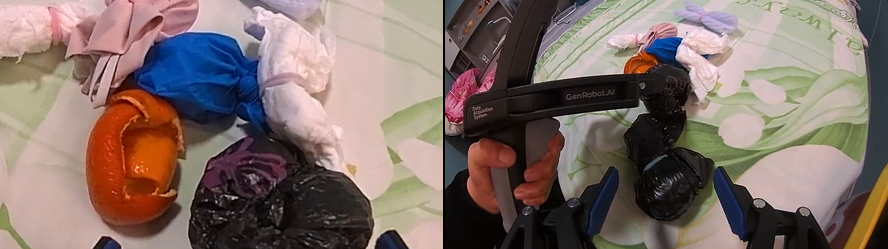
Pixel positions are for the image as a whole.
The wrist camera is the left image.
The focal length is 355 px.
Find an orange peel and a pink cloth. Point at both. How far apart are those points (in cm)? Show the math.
Orange peel: pixel (136, 165), depth: about 14.7 cm
Pink cloth: pixel (144, 24), depth: about 16.1 cm
Offset across the image: about 6.8 cm
Depth offset = 16.1 - 14.7 = 1.4 cm
Distance = sqrt(offset across the image^2 + depth offset^2) = sqrt(6.8^2 + 1.4^2) = 6.9 cm
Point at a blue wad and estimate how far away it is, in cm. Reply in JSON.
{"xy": [199, 81], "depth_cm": 16.0}
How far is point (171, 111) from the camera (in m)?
0.16
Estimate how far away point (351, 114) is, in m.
0.23
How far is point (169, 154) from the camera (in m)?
0.16
